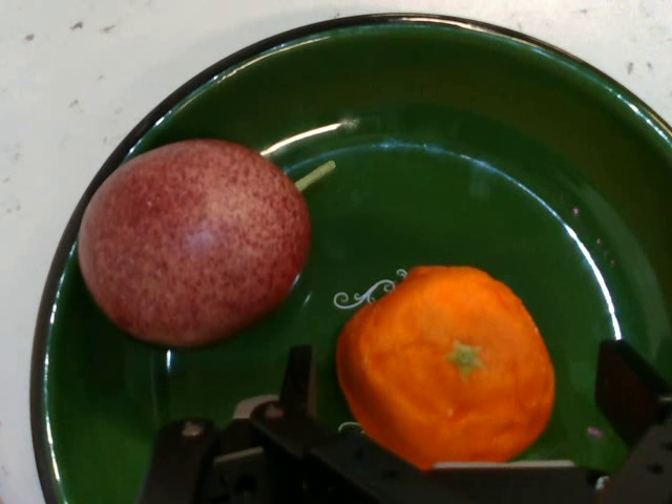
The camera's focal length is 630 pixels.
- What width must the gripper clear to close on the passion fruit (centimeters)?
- About 6.6 cm.
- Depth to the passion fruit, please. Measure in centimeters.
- About 16.9 cm.
